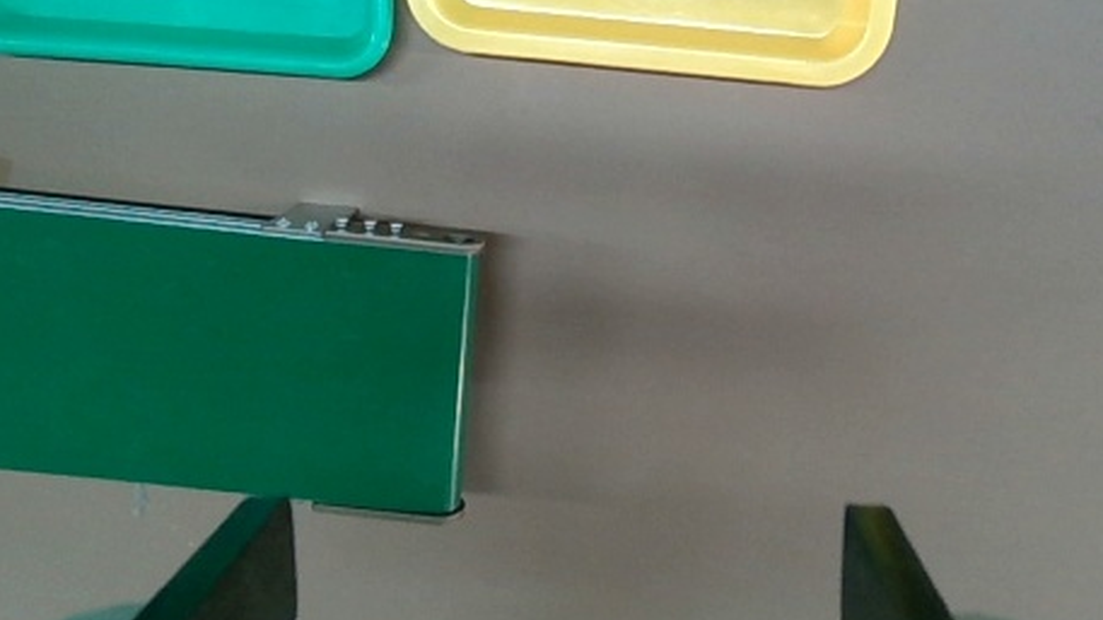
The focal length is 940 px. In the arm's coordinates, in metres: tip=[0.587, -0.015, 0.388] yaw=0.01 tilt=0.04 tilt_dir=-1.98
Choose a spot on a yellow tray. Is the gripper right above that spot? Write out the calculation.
Yellow tray: at (645, 59)
Going straight down, the gripper lands at: (624, 188)
Gap right in the picture ~ 0.013 m
Gap up in the picture ~ 0.076 m
Picture right, in the arm's axes = (cos(yaw), sin(yaw)) = (cos(0.01), sin(0.01)) = (1.000, 0.010)
Picture up, in the arm's axes = (-sin(yaw), cos(yaw)) = (-0.010, 1.000)
Move = gap right * picture right + gap up * picture up = 0.013 * (1.000, 0.010) + 0.076 * (-0.010, 1.000) = (0.012, 0.076) m
Goal = tip + move = (0.587, -0.015) + (0.012, 0.076) = (0.599, 0.061) m
Distance to move = sqrt(0.012**2 + 0.076**2) = 0.077 m
Lined up (within 0.02 m)? 0.077 >= 0.02, so no
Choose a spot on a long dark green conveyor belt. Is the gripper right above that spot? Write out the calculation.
Long dark green conveyor belt: at (148, 341)
Going straight down, the gripper lands at: (624, 188)
Gap right in the picture ~ -0.253 m
Gap up in the picture ~ -0.070 m
Picture right, in the arm's axes = (cos(yaw), sin(yaw)) = (cos(0.01), sin(0.01)) = (1.000, 0.010)
Picture up, in the arm's axes = (-sin(yaw), cos(yaw)) = (-0.010, 1.000)
Move = gap right * picture right + gap up * picture up = -0.253 * (1.000, 0.010) + (-0.070) * (-0.010, 1.000) = (-0.252, -0.073) m
Goal = tip + move = (0.587, -0.015) + (-0.252, -0.073) = (0.335, -0.088) m
Distance to move = sqrt((-0.252)**2 + (-0.073)**2) = 0.262 m
Lined up (within 0.02 m)? 0.262 >= 0.02, so no
